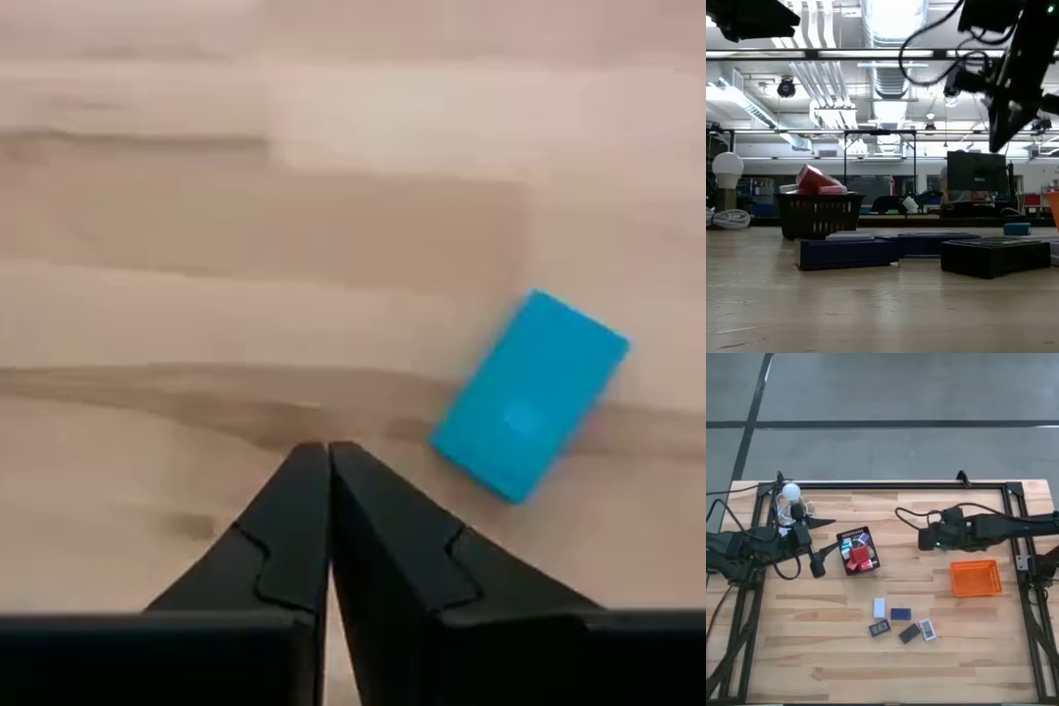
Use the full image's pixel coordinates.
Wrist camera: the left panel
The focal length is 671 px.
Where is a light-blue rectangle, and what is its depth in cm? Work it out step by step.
Position in the image: (532, 395)
Edge pixels: (475, 476), (584, 315)
Apparent size = sqrt((584 - 475)^2 + (476 - 315)^2) = 194 px
True size ≈ 6.3 cm
Depth = focal length * true size / apparent size = 671 * 6.3 / 194 = 21.8 cm
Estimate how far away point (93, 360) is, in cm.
26.2
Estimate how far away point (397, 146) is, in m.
0.251
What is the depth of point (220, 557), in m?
0.069
